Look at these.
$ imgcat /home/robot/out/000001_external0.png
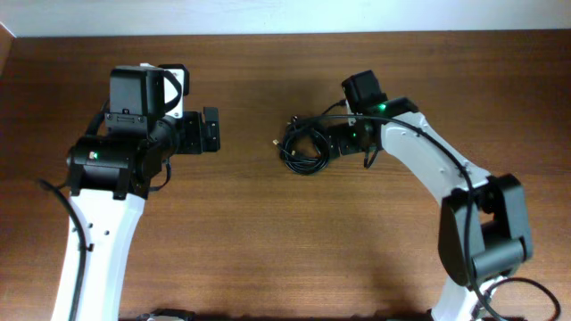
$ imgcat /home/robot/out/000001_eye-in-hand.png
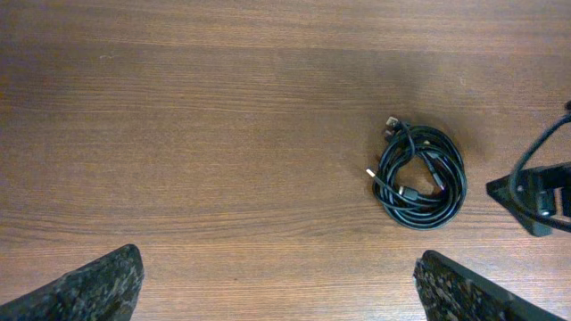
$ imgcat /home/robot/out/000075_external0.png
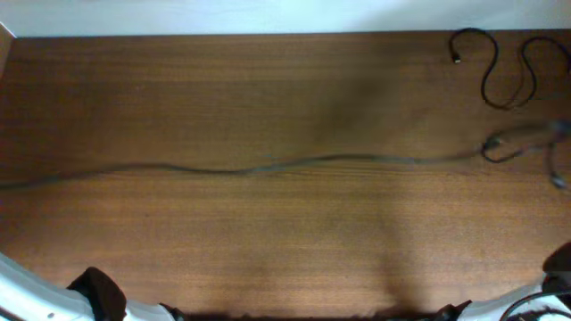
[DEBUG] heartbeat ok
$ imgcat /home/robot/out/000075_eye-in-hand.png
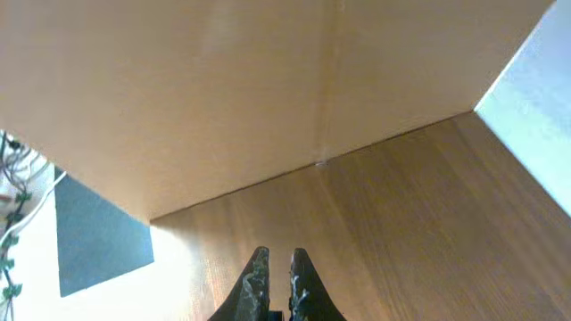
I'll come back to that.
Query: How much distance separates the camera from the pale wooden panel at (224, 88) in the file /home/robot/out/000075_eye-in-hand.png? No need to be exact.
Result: 39 centimetres
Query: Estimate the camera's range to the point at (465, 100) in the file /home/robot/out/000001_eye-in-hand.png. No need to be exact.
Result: 44 centimetres
